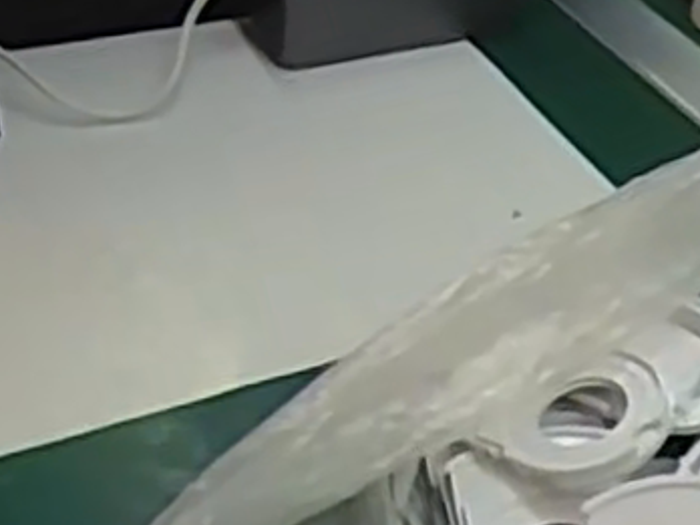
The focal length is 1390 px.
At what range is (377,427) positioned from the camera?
0.440m

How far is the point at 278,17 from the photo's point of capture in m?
0.653

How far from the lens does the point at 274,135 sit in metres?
0.651

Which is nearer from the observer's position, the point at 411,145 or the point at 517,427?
the point at 517,427

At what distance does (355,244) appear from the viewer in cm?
63.2

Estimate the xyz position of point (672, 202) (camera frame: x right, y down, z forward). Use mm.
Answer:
(108, -21, 474)

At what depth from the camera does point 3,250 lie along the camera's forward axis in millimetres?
593

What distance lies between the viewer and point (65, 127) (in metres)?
0.621

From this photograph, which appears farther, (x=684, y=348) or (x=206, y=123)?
(x=206, y=123)

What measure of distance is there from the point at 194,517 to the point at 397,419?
7.1 centimetres

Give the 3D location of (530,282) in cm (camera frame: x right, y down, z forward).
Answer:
(5.8, 0.6, 45.5)

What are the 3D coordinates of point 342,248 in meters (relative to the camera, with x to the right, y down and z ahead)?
(-0.003, -0.007, 0.628)

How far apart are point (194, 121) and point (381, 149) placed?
0.304 feet

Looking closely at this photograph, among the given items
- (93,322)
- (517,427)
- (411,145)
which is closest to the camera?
(517,427)

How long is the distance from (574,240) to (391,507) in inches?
4.12

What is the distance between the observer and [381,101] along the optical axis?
0.676 m

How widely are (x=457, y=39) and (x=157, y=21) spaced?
0.149m

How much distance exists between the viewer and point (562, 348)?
1.508ft

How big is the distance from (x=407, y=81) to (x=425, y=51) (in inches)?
0.74

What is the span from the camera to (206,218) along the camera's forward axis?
0.620 metres

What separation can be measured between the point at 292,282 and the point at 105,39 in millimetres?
164

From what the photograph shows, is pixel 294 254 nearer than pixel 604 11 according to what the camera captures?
Yes

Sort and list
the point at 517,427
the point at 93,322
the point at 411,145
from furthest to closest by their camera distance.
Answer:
the point at 411,145, the point at 93,322, the point at 517,427
